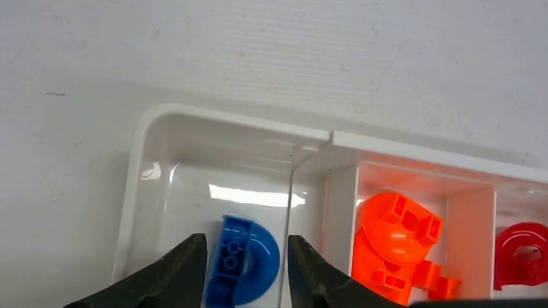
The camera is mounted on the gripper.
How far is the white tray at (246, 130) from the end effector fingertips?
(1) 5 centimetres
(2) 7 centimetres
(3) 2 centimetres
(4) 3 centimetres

1

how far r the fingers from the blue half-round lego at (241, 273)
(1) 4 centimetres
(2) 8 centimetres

1

